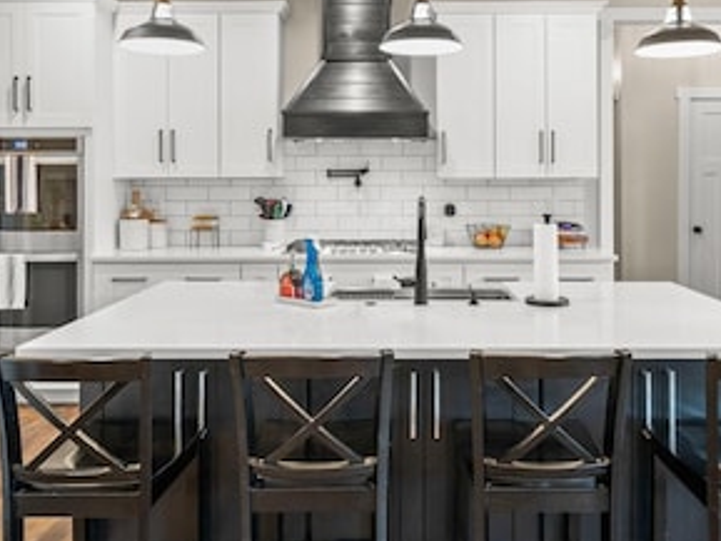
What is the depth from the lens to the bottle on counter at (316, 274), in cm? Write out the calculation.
Opposite edges: (313, 238), (314, 302)
Physical span across the view ≈ 23.0 cm
Apparent span = √((314 − 313)² + (302 − 238)²) = 64 px
Focal length ≈ 820 px
Distance from the camera = focal length × physical span ÷ apparent span = 820 × 23.0 ÷ 64 = 294.7 cm
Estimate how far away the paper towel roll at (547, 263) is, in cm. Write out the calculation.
Opposite edges: (546, 221), (545, 303)
Physical span across the view ≈ 30.2 cm
Apparent span = √((546 − 545)² + (303 − 221)²) = 82 px
Distance from the camera = focal length × physical span ÷ apparent span = 820 × 30.2 ÷ 82 = 302.0 cm
